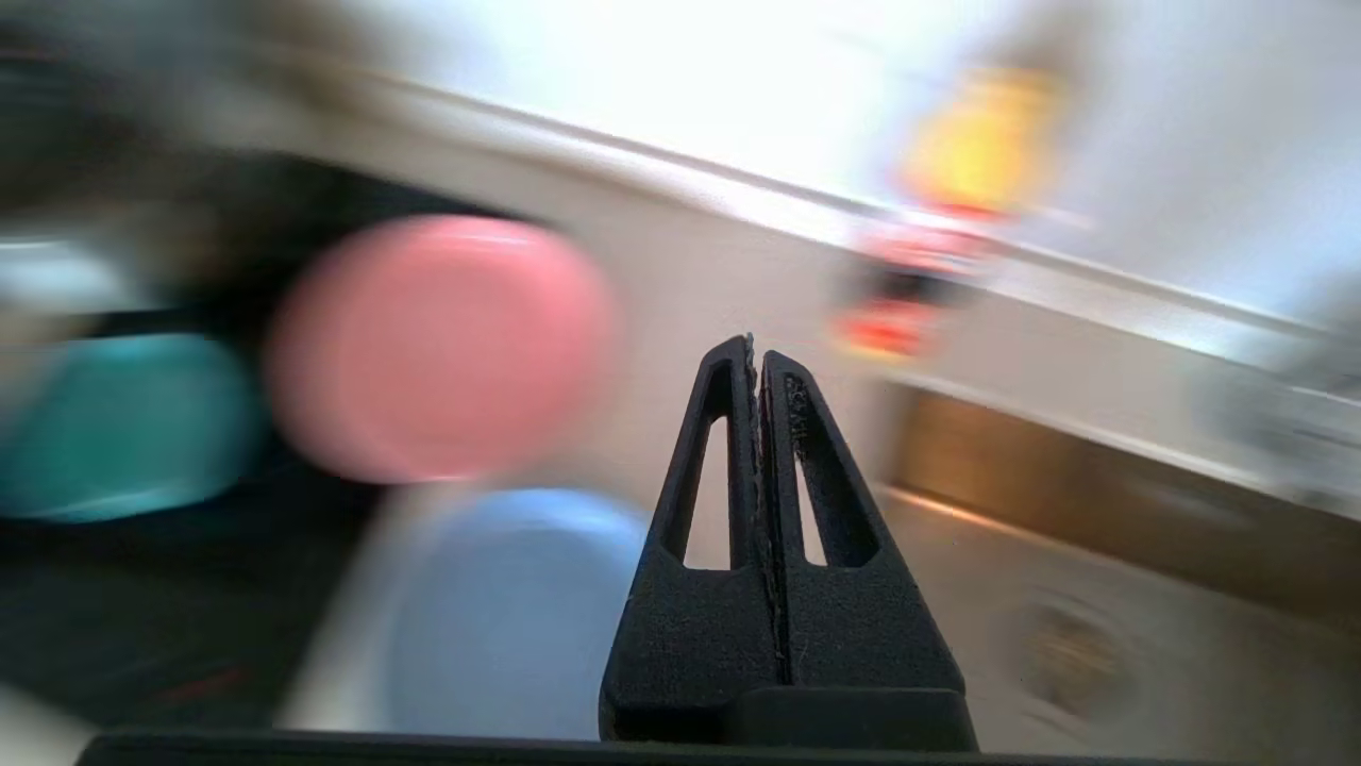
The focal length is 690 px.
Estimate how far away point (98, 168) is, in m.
0.496
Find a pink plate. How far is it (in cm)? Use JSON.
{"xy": [441, 331], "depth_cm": 51.6}
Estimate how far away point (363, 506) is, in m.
0.464
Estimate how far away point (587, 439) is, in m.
0.485
